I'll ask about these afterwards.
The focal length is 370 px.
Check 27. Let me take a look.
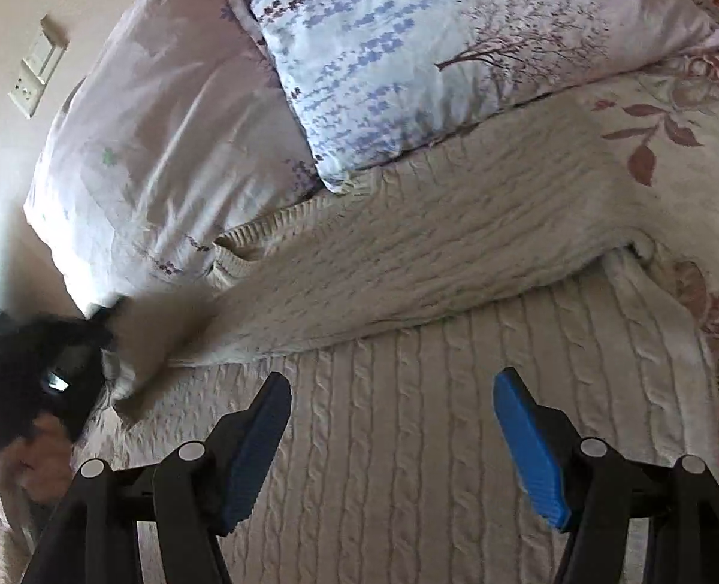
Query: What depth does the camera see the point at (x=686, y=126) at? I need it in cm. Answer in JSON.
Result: {"value_cm": 14.5}
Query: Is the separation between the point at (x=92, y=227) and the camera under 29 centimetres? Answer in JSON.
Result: {"value": false}
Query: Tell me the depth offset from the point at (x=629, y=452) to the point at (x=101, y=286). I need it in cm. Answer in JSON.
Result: {"value_cm": 34.1}
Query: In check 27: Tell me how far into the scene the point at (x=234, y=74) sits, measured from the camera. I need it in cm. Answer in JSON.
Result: {"value_cm": 31.1}
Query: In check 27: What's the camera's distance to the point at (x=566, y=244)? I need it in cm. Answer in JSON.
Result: {"value_cm": 15.3}
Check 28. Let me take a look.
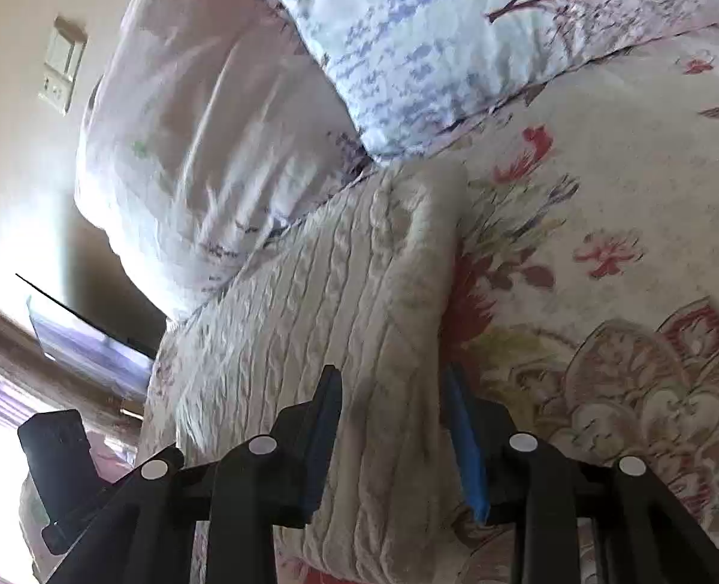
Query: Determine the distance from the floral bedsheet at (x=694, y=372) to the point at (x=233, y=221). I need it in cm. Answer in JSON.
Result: {"value_cm": 40.4}
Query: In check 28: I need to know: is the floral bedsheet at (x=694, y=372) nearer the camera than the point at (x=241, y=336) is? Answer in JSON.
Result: {"value": true}
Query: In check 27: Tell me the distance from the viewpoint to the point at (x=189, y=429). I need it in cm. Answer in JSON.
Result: {"value_cm": 26.7}
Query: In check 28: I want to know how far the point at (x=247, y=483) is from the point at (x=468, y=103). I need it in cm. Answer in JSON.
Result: {"value_cm": 24.5}
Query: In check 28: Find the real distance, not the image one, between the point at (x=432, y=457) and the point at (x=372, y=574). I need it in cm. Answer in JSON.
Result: {"value_cm": 5.0}
